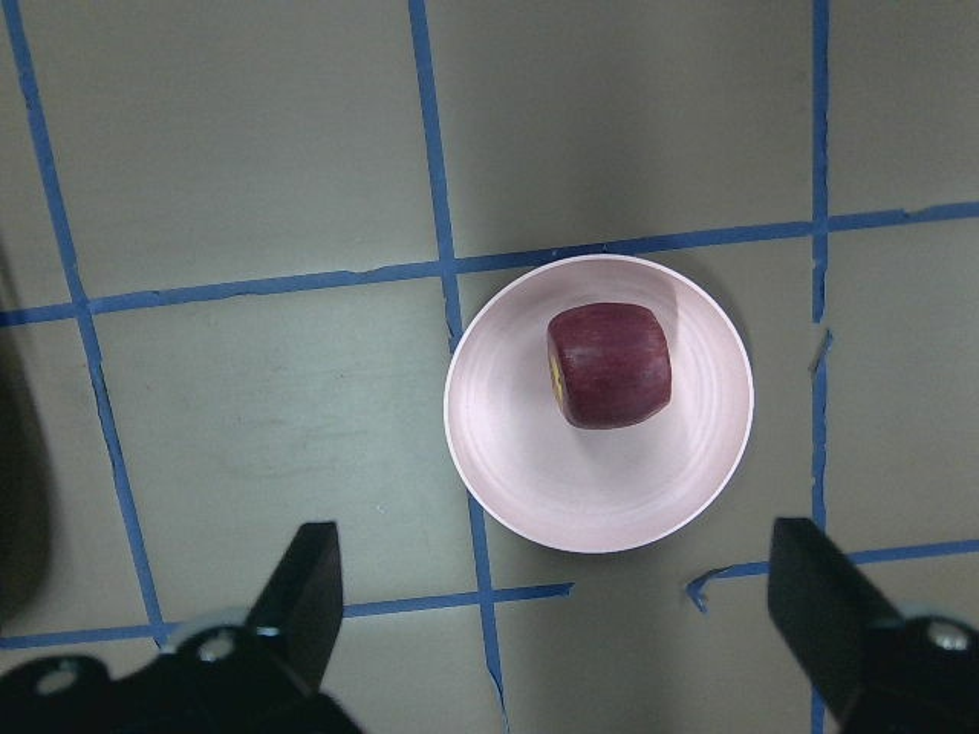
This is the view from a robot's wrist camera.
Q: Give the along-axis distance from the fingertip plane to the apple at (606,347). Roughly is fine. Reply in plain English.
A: Ignoring sideways offset, the apple at (606,347) is ahead of the fingertips along the approach axis by 10 inches.
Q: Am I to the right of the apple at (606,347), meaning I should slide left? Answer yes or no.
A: no
